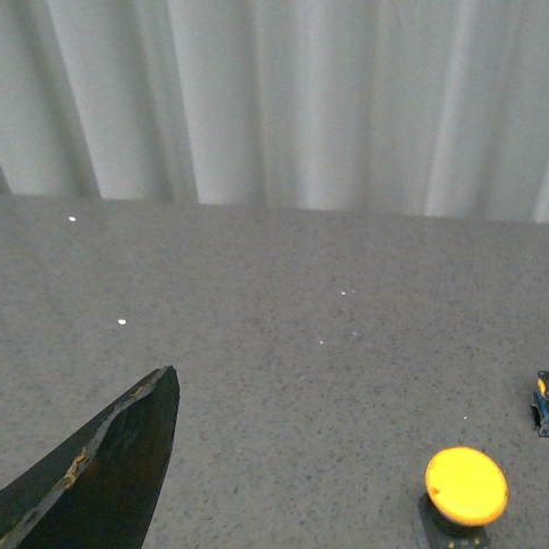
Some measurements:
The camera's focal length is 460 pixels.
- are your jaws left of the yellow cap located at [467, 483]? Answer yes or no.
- Yes.
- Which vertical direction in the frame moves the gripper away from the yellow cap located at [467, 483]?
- Up.
